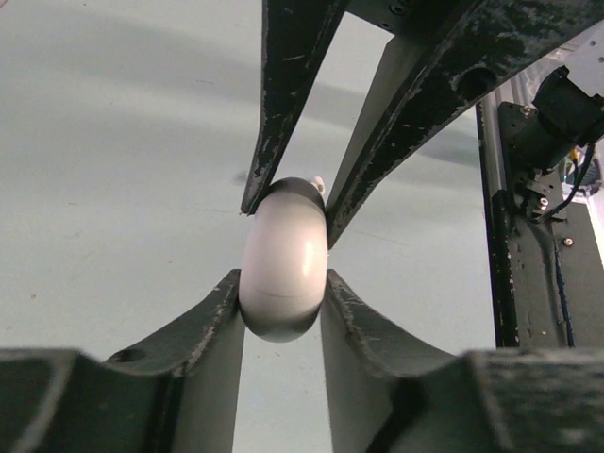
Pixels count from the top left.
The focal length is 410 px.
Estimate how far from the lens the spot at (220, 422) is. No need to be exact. 10cm
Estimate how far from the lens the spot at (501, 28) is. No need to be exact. 9cm
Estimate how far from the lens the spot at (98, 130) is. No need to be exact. 48cm
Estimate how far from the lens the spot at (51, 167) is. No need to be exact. 44cm
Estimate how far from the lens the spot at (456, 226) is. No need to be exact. 49cm
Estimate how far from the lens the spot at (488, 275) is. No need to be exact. 46cm
